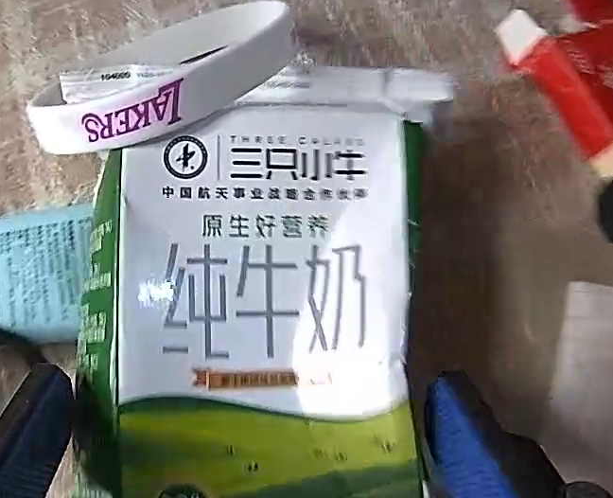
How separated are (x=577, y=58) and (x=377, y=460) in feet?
0.423

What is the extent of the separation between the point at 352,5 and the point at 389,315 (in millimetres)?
112

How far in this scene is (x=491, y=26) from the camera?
184 mm

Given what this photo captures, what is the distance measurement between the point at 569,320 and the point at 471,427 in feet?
0.257

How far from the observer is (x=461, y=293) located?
0.156 meters

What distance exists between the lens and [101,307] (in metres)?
0.112

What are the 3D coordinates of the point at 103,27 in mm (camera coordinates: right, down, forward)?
(-62, -69, 165)

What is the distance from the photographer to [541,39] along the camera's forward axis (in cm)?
16.2

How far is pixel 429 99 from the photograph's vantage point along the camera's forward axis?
5.52 inches

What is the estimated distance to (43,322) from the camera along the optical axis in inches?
5.13

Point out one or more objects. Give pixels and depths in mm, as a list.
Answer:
- white wristband (156, 91): 115 mm

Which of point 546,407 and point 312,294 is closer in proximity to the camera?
point 312,294

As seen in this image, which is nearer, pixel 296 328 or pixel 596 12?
pixel 296 328

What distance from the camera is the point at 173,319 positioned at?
113 millimetres

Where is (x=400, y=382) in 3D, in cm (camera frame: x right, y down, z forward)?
(1.9, 2.6, 11.1)

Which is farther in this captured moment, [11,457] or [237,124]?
[237,124]

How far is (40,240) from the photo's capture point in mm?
137
